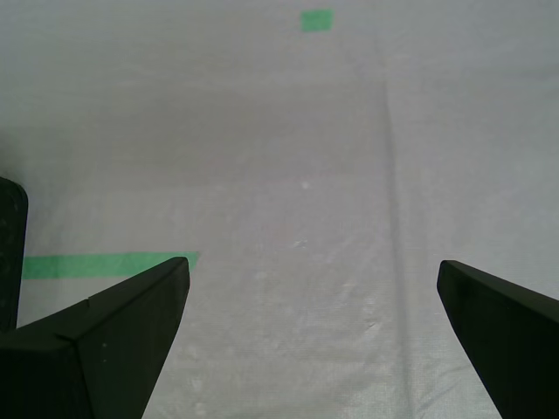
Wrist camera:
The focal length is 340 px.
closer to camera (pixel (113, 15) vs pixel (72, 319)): pixel (72, 319)
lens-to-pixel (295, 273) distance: 27.0 centimetres
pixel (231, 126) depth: 29.0 centimetres
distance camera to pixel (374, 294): 26.5 centimetres
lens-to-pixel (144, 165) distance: 28.8 centimetres
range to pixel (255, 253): 27.4 centimetres
